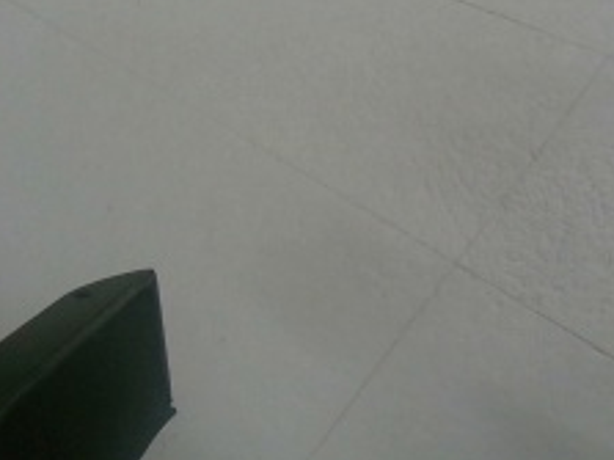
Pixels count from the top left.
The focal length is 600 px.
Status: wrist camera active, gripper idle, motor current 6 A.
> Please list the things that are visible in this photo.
A pale grey surface crossed by thin lines and a dark, angular object at the lower left are visible.
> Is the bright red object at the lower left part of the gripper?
The object at the lower left is not bright red but very dark, nearly black, and it appears to be part of the gripper.
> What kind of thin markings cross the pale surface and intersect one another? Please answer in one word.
Lines
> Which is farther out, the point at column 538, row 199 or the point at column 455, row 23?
The point at column 455, row 23
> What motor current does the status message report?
The status message reports a motor current of 6 A.
